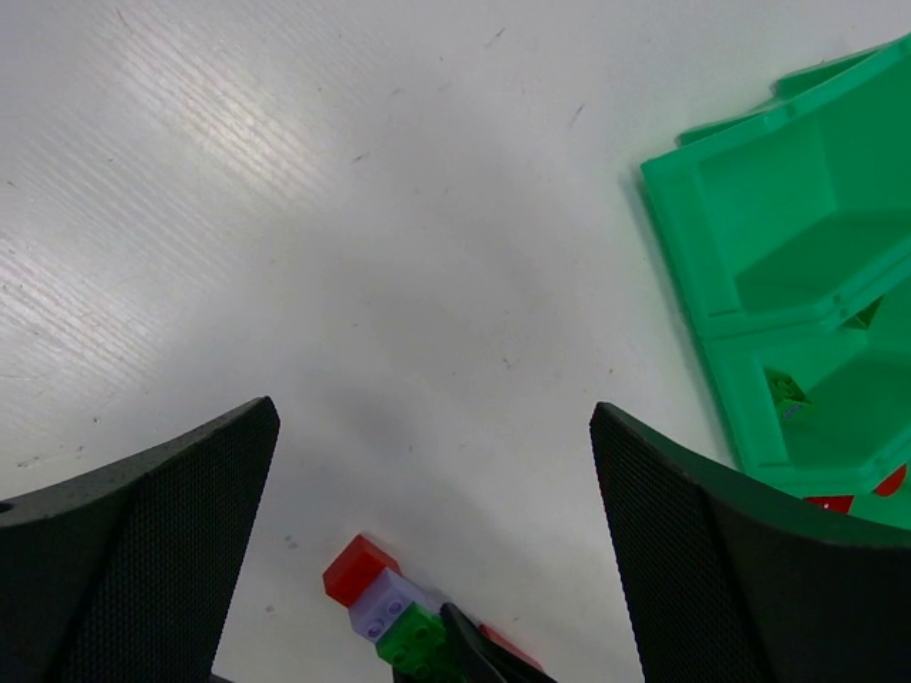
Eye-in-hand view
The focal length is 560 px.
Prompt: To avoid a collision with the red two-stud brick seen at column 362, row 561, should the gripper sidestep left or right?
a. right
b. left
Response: a

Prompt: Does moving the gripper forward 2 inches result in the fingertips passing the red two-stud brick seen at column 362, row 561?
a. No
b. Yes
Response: b

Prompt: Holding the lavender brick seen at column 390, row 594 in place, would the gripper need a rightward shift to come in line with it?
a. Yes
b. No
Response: b

